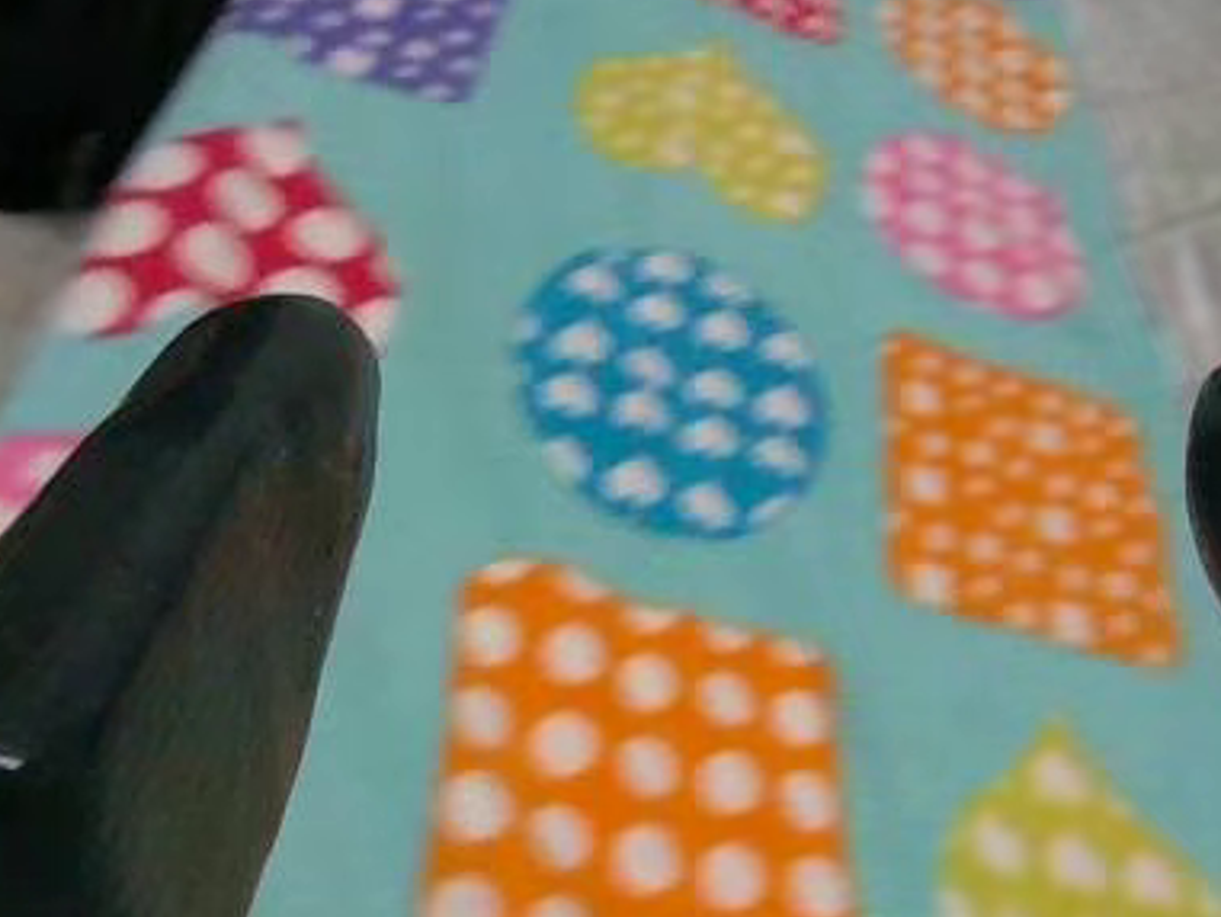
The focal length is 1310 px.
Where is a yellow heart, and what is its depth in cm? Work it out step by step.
Pixel: (700, 113)
Edge pixels: (592, 73), (825, 163)
Size in the image = √((825 - 592)² + (163 - 73)²) = 250 px
True size ≈ 12.3 cm
Depth = focal length · true size / size in the image = 1310 · 12.3 / 250 = 64.5 cm
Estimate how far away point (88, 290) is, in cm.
42.3
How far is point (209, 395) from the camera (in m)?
0.080
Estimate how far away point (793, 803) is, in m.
0.408
